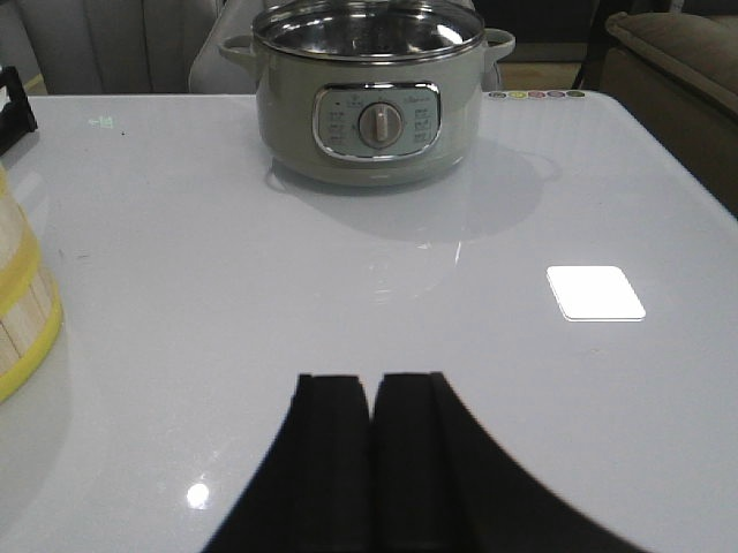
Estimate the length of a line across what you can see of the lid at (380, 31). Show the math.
Physical size: about 23.0 cm
Opposite edges: (254, 31), (482, 31)
Size in the image = 482 - 254 = 228 px
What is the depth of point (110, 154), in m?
0.666
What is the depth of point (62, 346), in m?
0.418
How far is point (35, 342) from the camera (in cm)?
39.4
